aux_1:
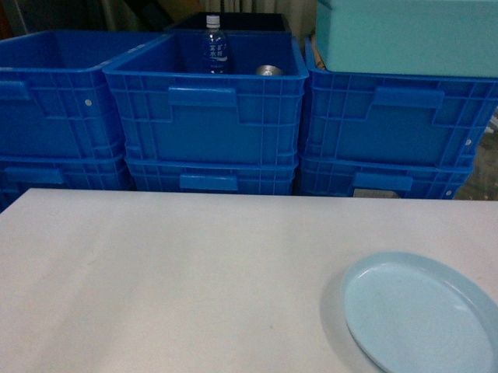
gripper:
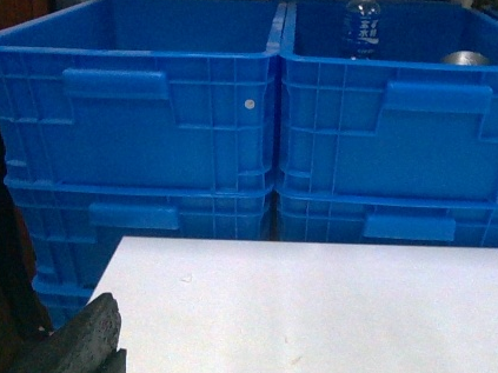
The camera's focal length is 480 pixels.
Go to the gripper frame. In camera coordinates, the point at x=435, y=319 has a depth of 44.5 cm.
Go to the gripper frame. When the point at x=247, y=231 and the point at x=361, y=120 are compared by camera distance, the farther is the point at x=247, y=231.
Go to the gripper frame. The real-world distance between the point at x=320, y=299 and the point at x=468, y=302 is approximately 15.0 cm.
